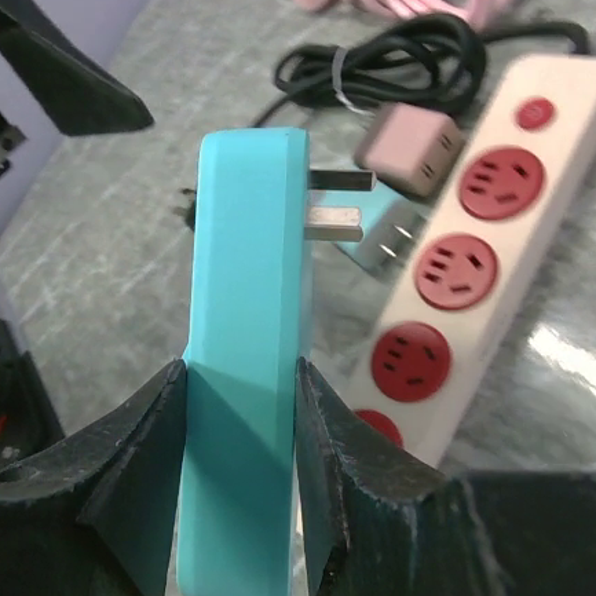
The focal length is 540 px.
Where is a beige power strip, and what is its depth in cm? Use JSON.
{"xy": [516, 178], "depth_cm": 23.6}
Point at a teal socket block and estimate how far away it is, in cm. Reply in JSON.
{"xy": [251, 285], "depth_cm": 14.5}
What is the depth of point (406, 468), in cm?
7.7
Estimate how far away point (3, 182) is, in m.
0.709
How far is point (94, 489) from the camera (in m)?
0.072
